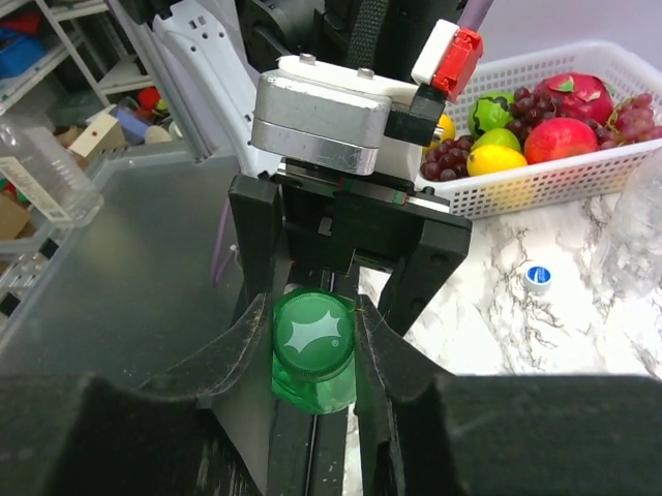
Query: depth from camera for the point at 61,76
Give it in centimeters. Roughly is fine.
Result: 242 centimeters.
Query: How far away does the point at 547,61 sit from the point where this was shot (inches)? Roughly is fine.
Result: 24 inches.
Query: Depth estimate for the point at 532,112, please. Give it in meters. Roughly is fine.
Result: 0.54 meters.
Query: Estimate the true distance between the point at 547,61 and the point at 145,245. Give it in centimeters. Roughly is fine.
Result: 70 centimeters.
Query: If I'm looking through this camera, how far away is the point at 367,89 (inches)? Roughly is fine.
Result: 5 inches.
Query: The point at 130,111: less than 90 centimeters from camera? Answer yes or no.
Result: No.
